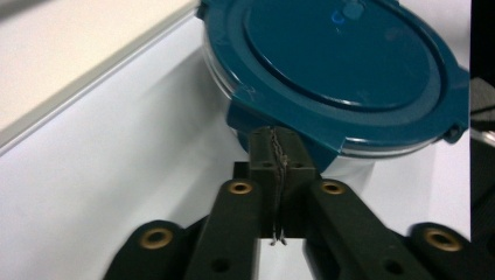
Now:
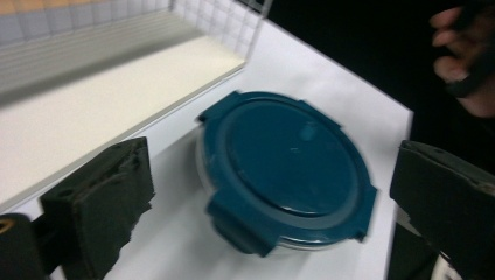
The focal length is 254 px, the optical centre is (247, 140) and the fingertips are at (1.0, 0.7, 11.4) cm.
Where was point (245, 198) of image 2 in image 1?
[280, 93]
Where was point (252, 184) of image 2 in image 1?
[287, 76]
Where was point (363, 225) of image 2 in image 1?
[461, 115]
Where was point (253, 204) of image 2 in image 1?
[294, 101]
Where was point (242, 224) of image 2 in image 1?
[282, 128]
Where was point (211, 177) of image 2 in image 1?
[228, 73]
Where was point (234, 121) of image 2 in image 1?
[247, 5]
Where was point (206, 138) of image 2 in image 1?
[211, 30]
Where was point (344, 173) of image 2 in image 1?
[415, 55]
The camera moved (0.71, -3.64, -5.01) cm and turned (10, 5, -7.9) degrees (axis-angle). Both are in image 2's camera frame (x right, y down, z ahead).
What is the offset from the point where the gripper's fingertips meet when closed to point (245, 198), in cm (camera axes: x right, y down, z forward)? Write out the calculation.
Same point in image 1: (280, 93)
Lens distortion: small
Without the rotation = (280, 93) rotated by (-10, -5, 7.9) degrees = (260, 141)
Parallax in y = 141 − 198 = -57 px
Pixels from centre = 141 − 140 = 1 px
Depth = (focal length × move down − pixels from centre × move ahead) / parallax = (254 × (-3.64) − 1 × (-5.01)) / (-57) = (-924.56 − (-5.01)) / (-57) = -919.55 / (-57) = 16.1 cm
Right of the camera = (x − centre x) × depth / focal length = (245 − 247) × 16.1 / 254 = -0.1 cm
Down from the camera = (y − centre y) × depth / focal length = (198 − 140) × 16.1 / 254 = 3.7 cm
Offset = (right, down, depth) − fingertips = (-0.1, 3.7, 16.1) − (1.0, 0.7, 11.4) = (-1.1, 3.0, 4.7) cm
Is that point where the fingertips would close? no
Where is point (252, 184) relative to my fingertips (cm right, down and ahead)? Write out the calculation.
Same point in image 1: (287, 76)
Lens distortion: small
Without the rotation = (287, 76) rotated by (-10, -5, 7.9) degrees = (269, 126)
Parallax in y = 126 − 184 = -58 px
Pixels from centre = 126 − 140 = -14 px
Depth = (focal length × move down − pixels from centre × move ahead) / parallax = (254 × (-3.64) − (-14) × (-5.01)) / (-58) = (-924.56 − 70.14) / (-58) = -994.7 / (-58) = 17.2 cm
Right of the camera = (x − centre x) × depth / focal length = (252 − 247) × 17.2 / 254 = 0.3 cm
Down from the camera = (y − centre y) × depth / focal length = (184 − 140) × 17.2 / 254 = 3.0 cm
Offset = (right, down, depth) − fingertips = (0.3, 3.0, 17.2) − (1.0, 0.7, 11.4) = (-0.7, 2.3, 5.8) cm
Is that point where the fingertips would close? no
